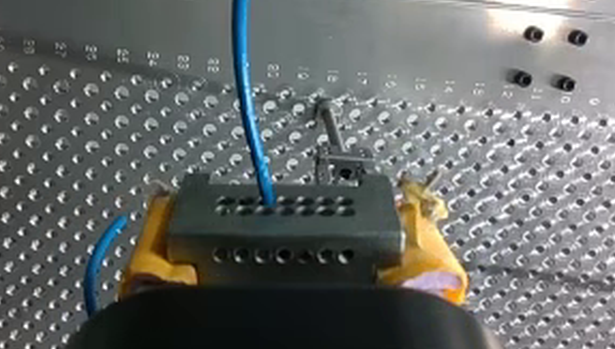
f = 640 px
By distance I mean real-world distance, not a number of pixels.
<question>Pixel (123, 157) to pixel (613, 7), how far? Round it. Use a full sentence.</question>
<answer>Measured in 3D, the distance from pixel (123, 157) to pixel (613, 7) is 0.34 m.</answer>
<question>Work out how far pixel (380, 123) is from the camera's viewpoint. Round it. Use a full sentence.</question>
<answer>The camera is separated from pixel (380, 123) by 0.45 m.</answer>
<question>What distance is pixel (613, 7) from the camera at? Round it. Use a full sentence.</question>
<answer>From the viewpoint of this photo, pixel (613, 7) is 0.43 m away.</answer>
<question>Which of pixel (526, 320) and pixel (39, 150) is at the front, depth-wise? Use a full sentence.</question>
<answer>In the depth comparison of pixel (526, 320) and pixel (39, 150), the closer one is pixel (39, 150).</answer>
